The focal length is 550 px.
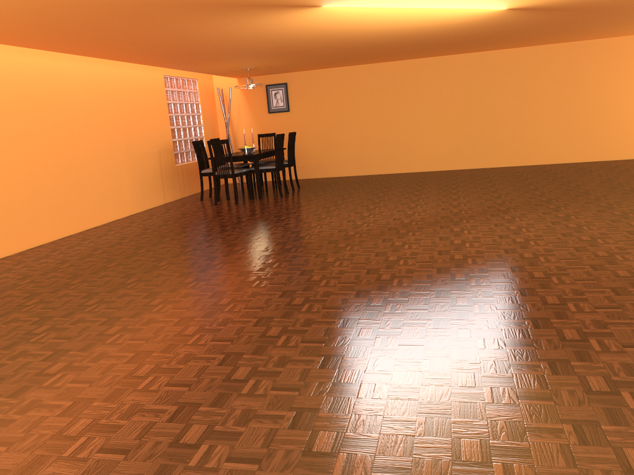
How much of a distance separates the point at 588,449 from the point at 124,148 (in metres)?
6.15

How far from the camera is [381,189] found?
23.0 feet

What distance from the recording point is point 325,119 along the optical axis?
8826mm

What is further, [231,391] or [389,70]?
[389,70]

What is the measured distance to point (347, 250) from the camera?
3.93m

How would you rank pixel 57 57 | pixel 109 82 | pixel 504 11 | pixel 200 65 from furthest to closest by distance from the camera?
pixel 200 65 > pixel 109 82 > pixel 57 57 > pixel 504 11

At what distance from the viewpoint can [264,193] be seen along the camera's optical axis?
25.1 ft

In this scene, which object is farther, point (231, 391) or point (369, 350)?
point (369, 350)

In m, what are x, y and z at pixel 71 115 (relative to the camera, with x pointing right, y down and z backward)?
(-2.53, -1.26, -5.67)

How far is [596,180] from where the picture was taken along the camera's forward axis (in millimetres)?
6239

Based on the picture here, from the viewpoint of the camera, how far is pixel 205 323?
106 inches

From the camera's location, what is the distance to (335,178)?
8788 mm

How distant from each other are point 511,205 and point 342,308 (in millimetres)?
3026

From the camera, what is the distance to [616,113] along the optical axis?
7.86 meters

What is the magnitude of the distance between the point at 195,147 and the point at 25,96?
2.49 metres

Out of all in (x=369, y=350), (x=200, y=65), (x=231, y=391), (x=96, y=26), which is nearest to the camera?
(x=231, y=391)

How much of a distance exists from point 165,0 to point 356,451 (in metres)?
2.88

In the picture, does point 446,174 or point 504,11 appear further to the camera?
point 446,174

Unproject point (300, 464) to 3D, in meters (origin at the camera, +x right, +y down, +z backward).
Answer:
(-0.05, 0.63, -1.52)

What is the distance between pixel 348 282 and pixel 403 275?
0.33m

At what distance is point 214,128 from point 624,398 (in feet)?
26.9

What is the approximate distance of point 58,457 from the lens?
5.44 ft

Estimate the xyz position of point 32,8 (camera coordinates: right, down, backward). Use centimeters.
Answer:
(-167, -135, -323)
